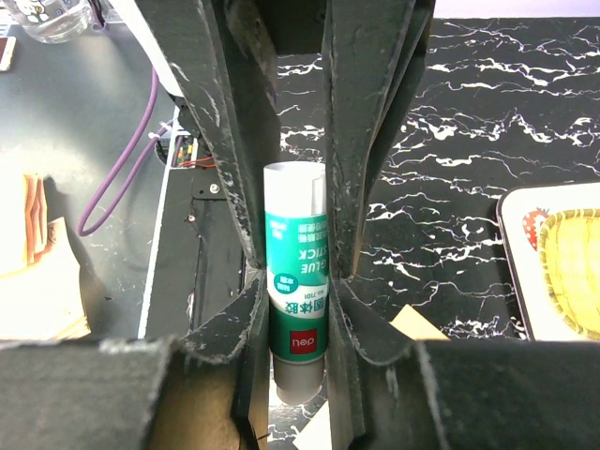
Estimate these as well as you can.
Camera-to-glue stick at (298, 225) range, in centimetres? Number only.
Answer:
10.0
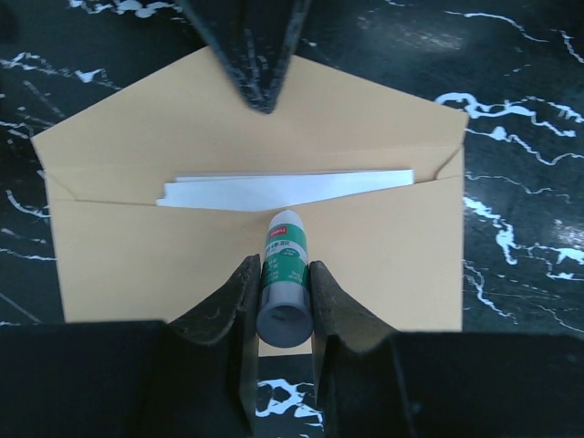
Camera-to-green glue stick at (285, 275) range, in centimetres? Number only.
Answer:
12.7
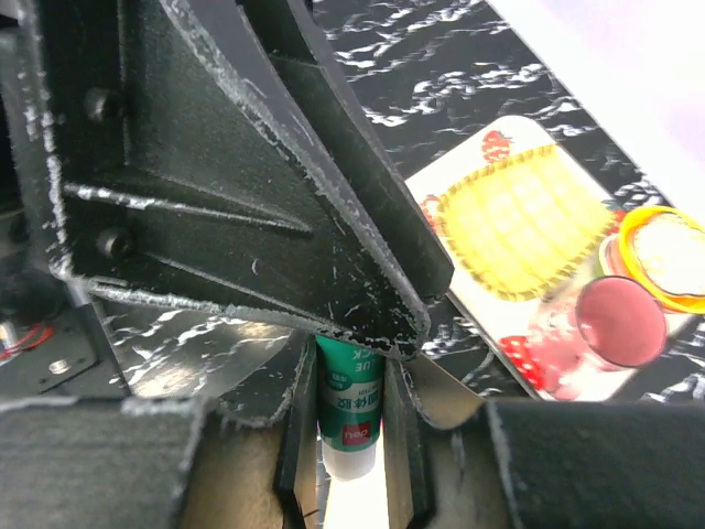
Camera-to-tray at (474, 165) range, in centimetres? Number only.
Answer:
57.2
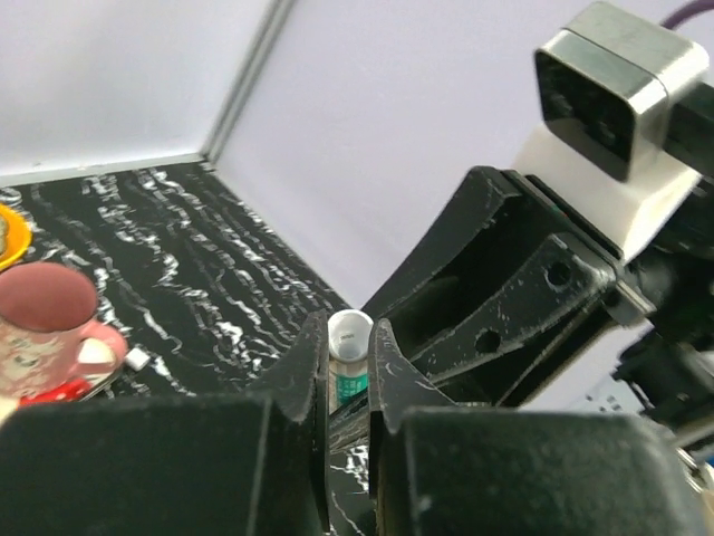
Camera-to-pink cup at (45, 324) range, in centimetres? Number only.
Answer:
39.0
